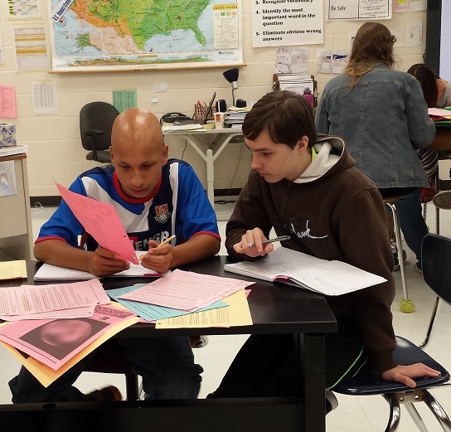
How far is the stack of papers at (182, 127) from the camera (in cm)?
479.7
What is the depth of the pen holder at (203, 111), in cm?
534.8
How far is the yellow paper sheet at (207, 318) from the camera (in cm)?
118.6
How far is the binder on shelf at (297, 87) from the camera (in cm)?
527.0
